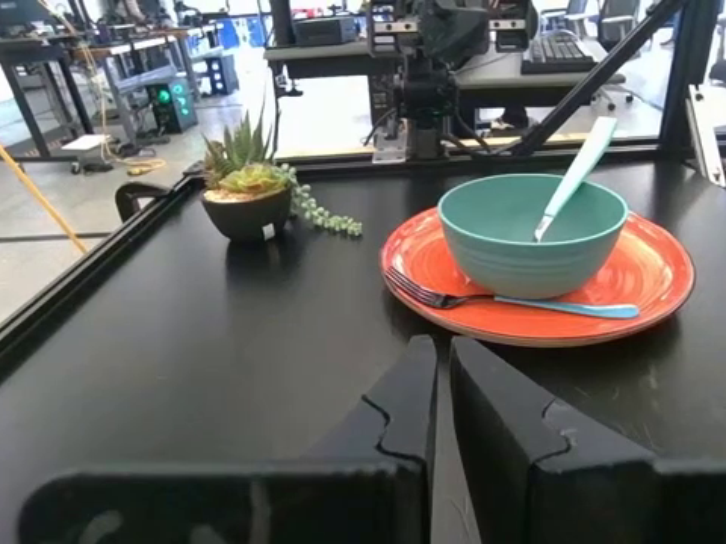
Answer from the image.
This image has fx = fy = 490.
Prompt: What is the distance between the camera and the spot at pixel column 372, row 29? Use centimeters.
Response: Approx. 50.7 cm.

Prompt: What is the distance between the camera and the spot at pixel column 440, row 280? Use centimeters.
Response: Approx. 44.6 cm.

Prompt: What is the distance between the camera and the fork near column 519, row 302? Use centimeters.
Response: Approx. 39.3 cm.

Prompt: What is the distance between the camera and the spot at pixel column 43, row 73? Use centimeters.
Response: Approx. 442.7 cm.

